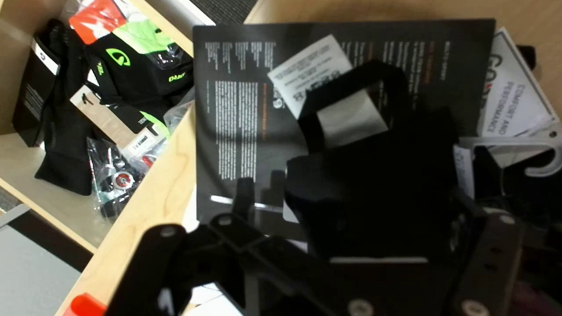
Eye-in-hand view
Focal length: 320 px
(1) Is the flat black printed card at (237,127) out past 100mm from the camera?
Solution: yes
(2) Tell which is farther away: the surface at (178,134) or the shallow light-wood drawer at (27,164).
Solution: the shallow light-wood drawer at (27,164)
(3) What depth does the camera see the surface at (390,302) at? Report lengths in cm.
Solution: 8.1cm
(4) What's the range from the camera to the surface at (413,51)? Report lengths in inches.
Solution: 5.9in
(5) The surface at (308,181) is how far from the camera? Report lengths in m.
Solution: 0.163m
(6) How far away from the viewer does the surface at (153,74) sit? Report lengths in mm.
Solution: 394mm
